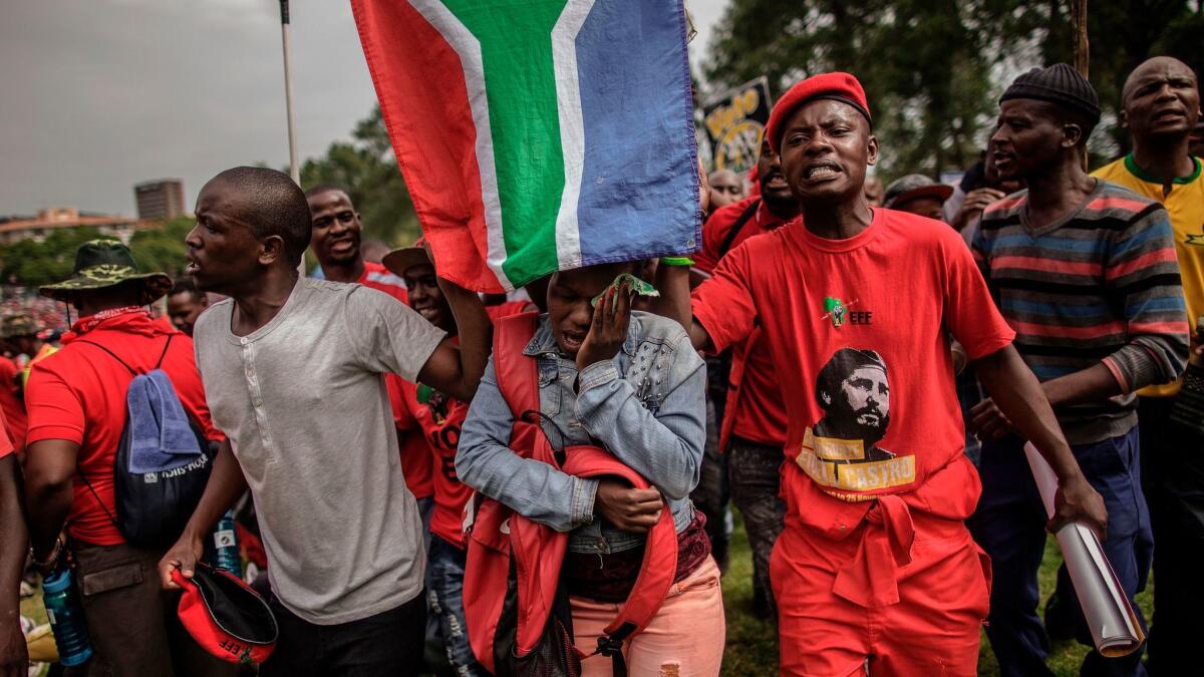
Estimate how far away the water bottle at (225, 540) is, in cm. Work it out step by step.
Edge pixels: (228, 511), (236, 576)
True span ≈ 28.6 cm
Span in pixels = √((236 - 228)² + (576 - 511)²) = 65 px
Focal length ≈ 770 px
Distance = focal length · true span / span in pixels = 770 · 28.6 / 65 = 338.8 cm
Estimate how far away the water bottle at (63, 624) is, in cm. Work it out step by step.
Edge pixels: (53, 570), (78, 666)
True span ≈ 40.2 cm
Span in pixels = √((78 - 53)² + (666 - 570)²) = 99 px
Distance = focal length · true span / span in pixels = 770 · 40.2 / 99 = 312.7 cm
